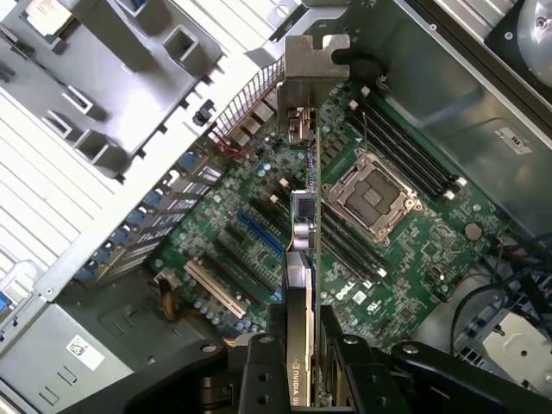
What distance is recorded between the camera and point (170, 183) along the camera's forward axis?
27.5cm

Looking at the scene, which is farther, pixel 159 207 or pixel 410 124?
pixel 410 124

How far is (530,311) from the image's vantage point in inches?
14.13

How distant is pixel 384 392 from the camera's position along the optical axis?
8.1cm

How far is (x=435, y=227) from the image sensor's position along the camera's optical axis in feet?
1.28

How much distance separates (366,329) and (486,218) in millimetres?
188

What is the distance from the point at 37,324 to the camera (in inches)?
9.56

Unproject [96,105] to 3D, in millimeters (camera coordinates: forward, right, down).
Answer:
(387, -207, -120)

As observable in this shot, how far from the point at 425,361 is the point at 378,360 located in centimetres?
1.5

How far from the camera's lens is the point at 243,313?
37.7 cm

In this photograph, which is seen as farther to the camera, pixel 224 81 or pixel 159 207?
pixel 159 207

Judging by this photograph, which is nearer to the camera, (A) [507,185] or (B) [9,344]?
(B) [9,344]

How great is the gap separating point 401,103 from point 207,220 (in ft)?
0.83

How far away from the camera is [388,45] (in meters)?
0.30

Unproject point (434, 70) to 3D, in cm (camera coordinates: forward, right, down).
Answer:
(28.4, 13.2, -11.8)

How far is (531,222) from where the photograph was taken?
1.197ft

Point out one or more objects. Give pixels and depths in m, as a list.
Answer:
- gpu (300, 292): 0.149 m

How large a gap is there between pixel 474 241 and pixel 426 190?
0.08m
